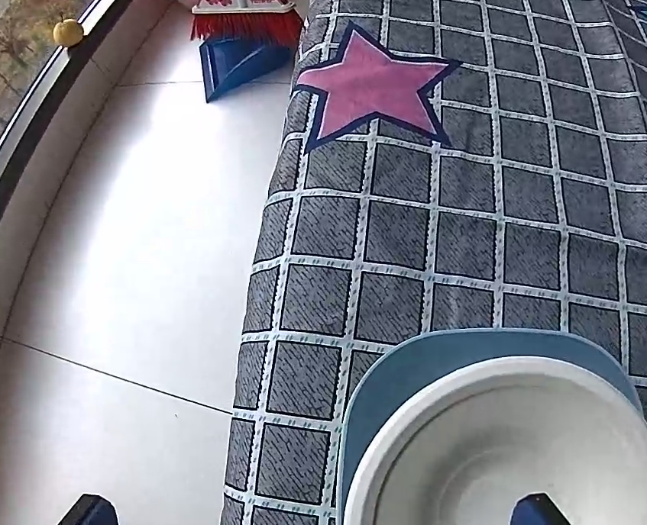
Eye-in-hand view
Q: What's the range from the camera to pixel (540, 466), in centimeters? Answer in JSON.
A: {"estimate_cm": 18.6}
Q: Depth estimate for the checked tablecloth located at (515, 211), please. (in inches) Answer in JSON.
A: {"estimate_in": 10.1}
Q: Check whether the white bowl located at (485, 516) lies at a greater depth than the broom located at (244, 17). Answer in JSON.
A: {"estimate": false}
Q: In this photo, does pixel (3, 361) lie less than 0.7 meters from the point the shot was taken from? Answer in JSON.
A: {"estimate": false}
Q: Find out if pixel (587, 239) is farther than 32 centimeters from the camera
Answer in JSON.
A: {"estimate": false}
